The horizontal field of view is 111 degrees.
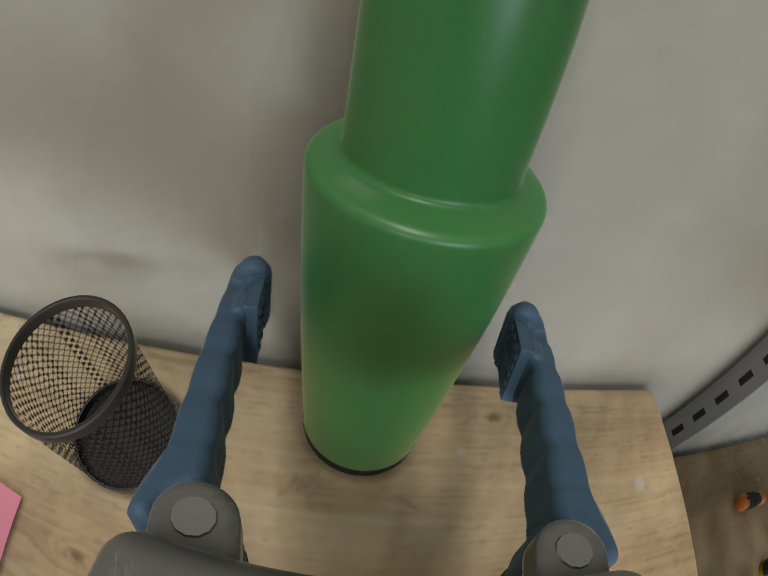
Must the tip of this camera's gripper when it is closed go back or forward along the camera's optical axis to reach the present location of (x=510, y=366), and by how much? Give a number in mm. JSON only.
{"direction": "back", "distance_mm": 30}

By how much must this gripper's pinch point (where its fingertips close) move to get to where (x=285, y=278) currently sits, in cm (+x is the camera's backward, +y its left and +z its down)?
(-3.8, 5.7, -1.6)

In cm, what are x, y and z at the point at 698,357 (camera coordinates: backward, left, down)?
(-28.1, -29.2, 6.4)

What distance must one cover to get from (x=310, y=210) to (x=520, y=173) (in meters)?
0.057

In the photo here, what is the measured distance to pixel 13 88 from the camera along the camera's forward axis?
0.117 metres

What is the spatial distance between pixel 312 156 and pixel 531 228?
2.47 inches

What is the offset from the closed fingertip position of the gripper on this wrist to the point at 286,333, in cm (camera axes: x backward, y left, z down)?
(-7.6, 6.6, 1.9)

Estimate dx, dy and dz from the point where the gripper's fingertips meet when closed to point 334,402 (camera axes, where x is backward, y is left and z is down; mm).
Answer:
(16, 23, 38)

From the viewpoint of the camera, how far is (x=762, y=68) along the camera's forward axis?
0.103m

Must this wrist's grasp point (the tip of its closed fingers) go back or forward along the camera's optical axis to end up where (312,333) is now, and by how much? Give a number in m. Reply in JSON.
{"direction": "back", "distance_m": 0.035}

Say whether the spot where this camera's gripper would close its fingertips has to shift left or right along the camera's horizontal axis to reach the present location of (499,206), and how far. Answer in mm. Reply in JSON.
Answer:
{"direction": "right", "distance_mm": 28}

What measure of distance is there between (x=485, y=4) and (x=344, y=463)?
0.221 metres

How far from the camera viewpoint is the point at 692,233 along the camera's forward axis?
180mm

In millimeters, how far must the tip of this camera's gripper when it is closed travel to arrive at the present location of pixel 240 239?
86

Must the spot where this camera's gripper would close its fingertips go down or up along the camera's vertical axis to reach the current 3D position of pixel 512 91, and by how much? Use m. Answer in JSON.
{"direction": "up", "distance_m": 0.052}

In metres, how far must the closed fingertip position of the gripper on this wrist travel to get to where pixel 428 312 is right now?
0.070

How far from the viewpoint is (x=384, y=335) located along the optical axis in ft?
0.383

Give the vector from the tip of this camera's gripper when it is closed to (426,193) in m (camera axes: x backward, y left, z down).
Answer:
(0.084, -0.008, -0.033)

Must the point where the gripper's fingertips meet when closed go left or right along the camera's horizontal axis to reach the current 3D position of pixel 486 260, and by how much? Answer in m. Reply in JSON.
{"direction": "right", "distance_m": 0.024}

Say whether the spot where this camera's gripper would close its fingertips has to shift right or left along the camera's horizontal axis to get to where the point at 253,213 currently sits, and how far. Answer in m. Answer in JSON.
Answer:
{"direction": "left", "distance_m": 0.065}
